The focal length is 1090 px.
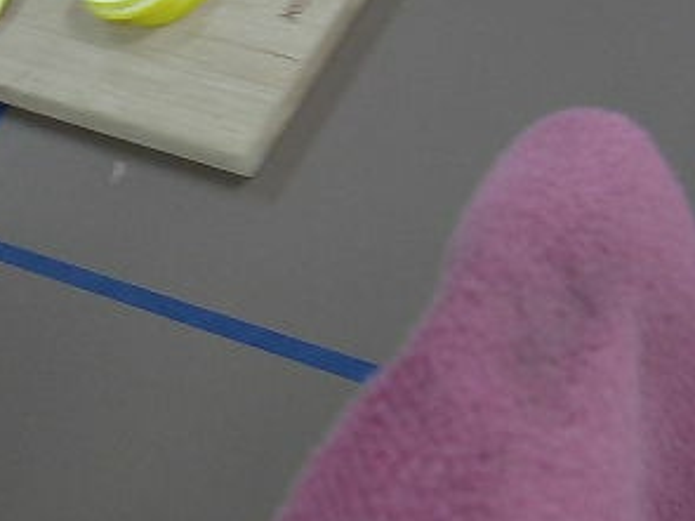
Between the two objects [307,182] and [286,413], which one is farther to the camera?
[307,182]

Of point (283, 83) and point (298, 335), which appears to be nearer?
point (298, 335)

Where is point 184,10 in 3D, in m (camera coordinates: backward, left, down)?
(-0.584, 0.087, -0.133)

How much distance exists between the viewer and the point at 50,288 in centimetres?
52.7

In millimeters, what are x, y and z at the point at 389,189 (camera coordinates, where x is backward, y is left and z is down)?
(-511, -20, -33)

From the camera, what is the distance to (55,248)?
540 mm

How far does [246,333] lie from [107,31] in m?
0.207

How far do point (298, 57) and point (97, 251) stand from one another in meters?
0.138

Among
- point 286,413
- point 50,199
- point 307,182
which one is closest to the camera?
point 286,413

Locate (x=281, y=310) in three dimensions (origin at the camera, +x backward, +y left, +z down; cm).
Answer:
(-48.9, 3.0, 2.2)

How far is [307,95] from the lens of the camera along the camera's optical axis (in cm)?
55.5

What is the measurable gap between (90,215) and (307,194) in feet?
0.368

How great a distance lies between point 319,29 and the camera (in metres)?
0.558

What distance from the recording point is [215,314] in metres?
0.497

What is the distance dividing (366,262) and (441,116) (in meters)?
0.087

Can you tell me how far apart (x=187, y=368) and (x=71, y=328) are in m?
0.065

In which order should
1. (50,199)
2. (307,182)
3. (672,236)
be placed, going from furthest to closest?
(50,199), (307,182), (672,236)

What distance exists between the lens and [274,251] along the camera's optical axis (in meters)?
0.507

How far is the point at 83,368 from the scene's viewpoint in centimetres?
49.9

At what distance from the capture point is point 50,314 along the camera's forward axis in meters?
0.519

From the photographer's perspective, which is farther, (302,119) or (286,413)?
(302,119)

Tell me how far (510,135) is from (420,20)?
0.303ft

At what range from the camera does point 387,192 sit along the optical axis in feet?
1.674
